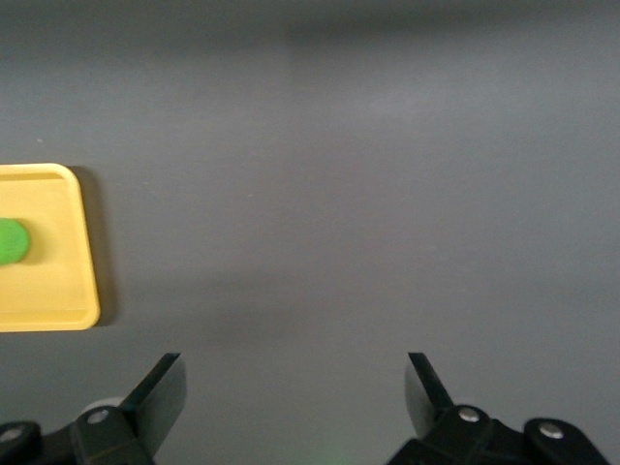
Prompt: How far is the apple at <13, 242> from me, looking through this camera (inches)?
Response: 22.2

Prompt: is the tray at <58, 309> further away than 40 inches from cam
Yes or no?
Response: No

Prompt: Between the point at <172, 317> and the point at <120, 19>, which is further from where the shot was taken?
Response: point at <172, 317>

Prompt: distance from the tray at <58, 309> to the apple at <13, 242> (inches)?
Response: 5.0

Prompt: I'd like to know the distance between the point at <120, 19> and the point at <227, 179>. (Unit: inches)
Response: 10.5

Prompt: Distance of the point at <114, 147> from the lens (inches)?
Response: 22.0

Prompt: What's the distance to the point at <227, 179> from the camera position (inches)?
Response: 22.2

